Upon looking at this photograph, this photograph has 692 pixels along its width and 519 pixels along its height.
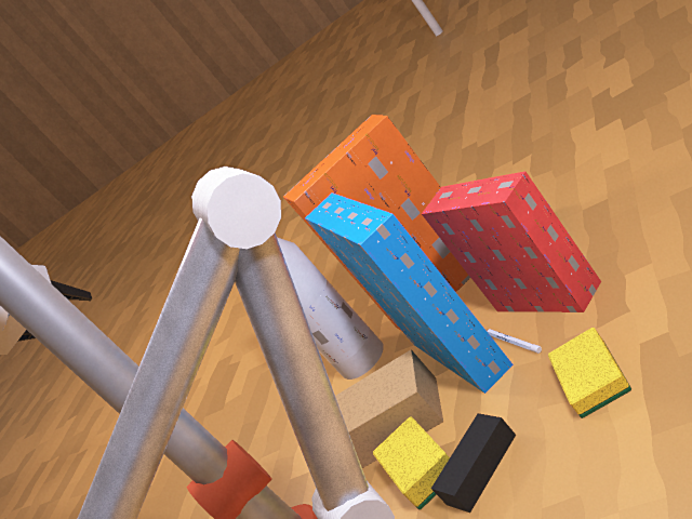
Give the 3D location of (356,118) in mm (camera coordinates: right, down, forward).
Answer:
(32, -440, 2427)

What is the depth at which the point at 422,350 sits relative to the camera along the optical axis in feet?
3.981

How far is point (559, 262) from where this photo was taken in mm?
1008

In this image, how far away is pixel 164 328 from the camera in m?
0.671

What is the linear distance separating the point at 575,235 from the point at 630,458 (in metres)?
0.448

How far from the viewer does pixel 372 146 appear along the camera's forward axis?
1.176m

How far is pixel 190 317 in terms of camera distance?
0.666 metres

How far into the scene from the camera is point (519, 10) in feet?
7.178

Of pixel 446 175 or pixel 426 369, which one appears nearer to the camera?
pixel 426 369

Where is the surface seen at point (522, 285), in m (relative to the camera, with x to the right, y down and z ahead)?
(0.244, 0.036, 1.070)

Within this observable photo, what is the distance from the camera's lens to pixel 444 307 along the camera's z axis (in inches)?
38.96

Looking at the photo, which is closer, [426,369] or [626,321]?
[626,321]

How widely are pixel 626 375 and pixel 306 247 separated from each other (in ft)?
3.513

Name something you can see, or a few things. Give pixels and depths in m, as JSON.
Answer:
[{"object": "box", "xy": [513, 244], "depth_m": 1.012}, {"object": "block", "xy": [474, 462], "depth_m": 0.904}, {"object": "sponge", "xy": [412, 462], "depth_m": 0.969}, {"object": "pencil", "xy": [515, 341], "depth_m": 1.066}]

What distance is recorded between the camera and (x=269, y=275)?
2.232ft

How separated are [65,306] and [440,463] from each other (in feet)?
1.572

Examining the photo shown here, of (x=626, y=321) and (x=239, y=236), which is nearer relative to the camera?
(x=239, y=236)

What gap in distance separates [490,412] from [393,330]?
340 mm
